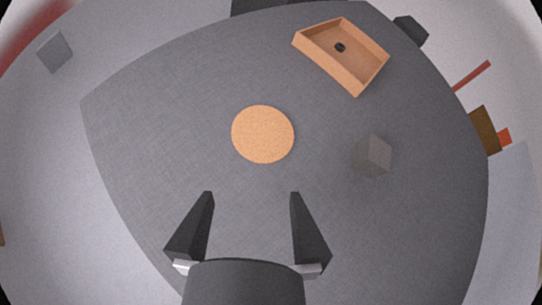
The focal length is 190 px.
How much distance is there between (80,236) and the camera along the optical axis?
63.4cm

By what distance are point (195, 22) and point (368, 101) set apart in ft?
5.795

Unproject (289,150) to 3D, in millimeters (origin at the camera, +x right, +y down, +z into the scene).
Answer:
(27, -3, 273)

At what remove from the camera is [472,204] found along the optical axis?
375mm

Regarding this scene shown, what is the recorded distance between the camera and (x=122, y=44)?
1.135 m

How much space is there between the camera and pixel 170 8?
1408 millimetres

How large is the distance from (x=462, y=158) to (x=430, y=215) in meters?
0.377

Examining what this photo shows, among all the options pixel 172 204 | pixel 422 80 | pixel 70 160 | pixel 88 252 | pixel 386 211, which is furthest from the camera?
pixel 70 160

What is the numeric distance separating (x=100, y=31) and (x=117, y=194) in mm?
2397

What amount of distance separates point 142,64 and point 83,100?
5.64 inches

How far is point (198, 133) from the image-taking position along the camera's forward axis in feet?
0.836

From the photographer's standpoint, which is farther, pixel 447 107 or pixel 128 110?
pixel 447 107

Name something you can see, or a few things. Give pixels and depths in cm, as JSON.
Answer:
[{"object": "nut", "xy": [339, 47], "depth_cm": 38.2}, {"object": "tray", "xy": [353, 58], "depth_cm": 40.1}, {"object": "cube", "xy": [371, 157], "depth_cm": 25.0}, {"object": "coaster", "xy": [262, 134], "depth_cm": 27.1}]

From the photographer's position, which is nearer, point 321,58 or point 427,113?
point 321,58

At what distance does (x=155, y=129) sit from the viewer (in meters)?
0.241

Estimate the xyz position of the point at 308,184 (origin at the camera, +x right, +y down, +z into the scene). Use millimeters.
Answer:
(55, 47, 265)

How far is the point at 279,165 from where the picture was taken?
26.5 centimetres

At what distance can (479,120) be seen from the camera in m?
0.726
